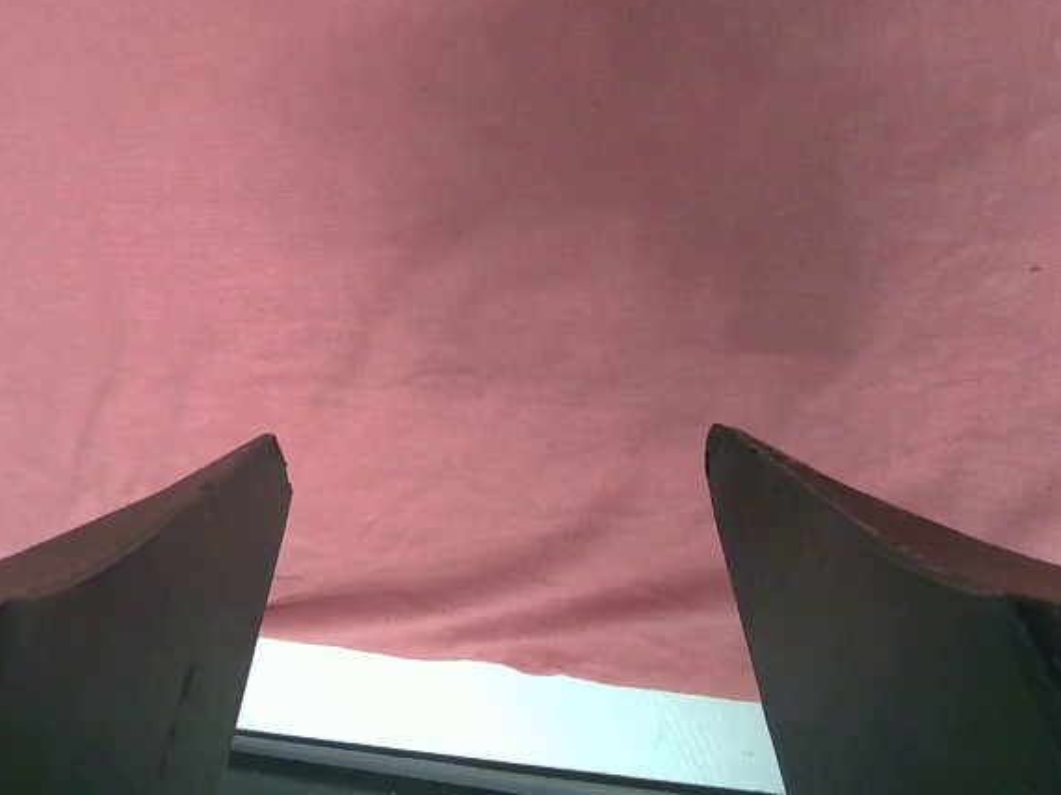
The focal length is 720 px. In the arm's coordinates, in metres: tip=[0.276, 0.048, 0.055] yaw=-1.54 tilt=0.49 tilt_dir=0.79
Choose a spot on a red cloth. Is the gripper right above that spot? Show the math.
Red cloth: pixel (484, 199)
Spot straight below the gripper: (563, 345)
Gap right in the image ≈ -0.021 m
Gap up in the image ≈ 0.037 m
Image right, in the arm's axes = (cos(yaw), sin(yaw)) = (cos(-1.54), sin(-1.54)) = (0.031, -1.000)
Image up, in the arm's axes = (-sin(yaw), cos(yaw)) = (1.000, 0.031)
Move = gap right × image right + gap up × image up = -0.021 × (0.031, -1.000) + 0.037 × (1.000, 0.031) = (0.036, 0.022) m
Target = tip + move = (0.276, 0.048) + (0.036, 0.022) = (0.312, 0.070) m
Length of the move = √(0.036² + 0.022²) = 0.042 m
Lined up (within 0.02 m)? 0.042 ≥ 0.02, so no
